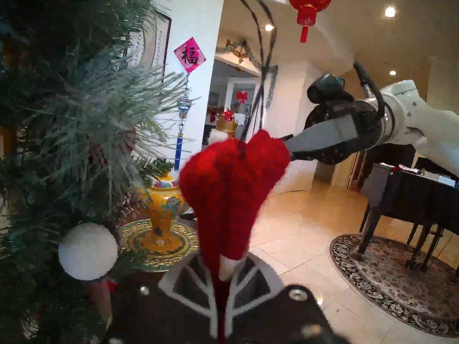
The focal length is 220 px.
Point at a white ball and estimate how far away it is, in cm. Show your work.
Pixel: (88, 248)
Edge pixels: (66, 273), (108, 231)
Apparent size = √((108 − 66)² + (273 − 231)²) = 59 px
True size ≈ 6.7 cm
Depth = focal length × true size ÷ apparent size = 220 × 6.7 ÷ 59 = 25.0 cm
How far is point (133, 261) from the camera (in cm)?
32.5
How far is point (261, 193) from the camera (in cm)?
8.9
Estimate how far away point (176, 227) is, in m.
0.674
